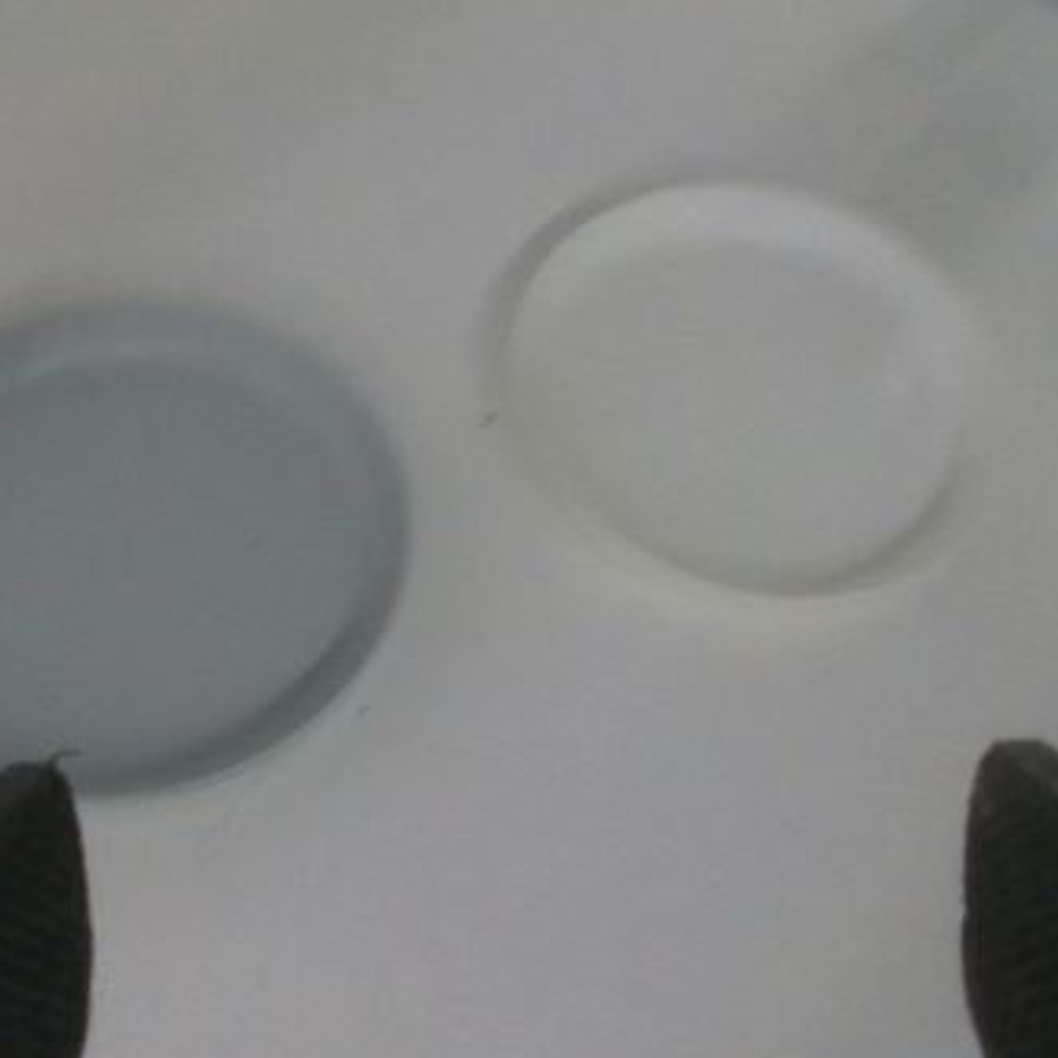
Side to side, the width of the white bowl seen at (746,385) is about 17.7 centimetres.
In the real scene, the white bowl seen at (746,385) and the grey bowl seen at (113,544) are separated by 24.6 centimetres, point to point.
From the lens, the grey bowl seen at (113,544) is about 49.8 centimetres away.
From the viewpoint of this photo, the white bowl seen at (746,385) is 56.1 centimetres away.
